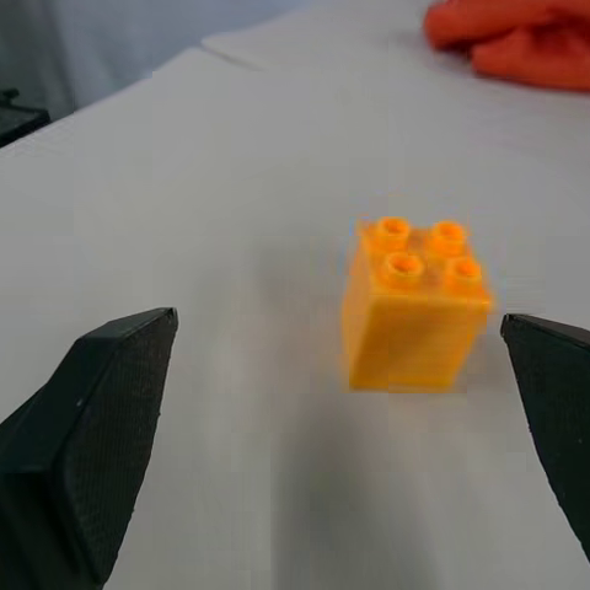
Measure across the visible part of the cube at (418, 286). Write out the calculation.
Real span: about 5.0 cm
Edge pixels: (410, 392), (423, 227)
Apparent span = sqrt((423 - 410)^2 + (392 - 227)^2) = 166 px
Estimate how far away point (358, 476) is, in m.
0.123
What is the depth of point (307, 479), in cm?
12.0
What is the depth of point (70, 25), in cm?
94.7
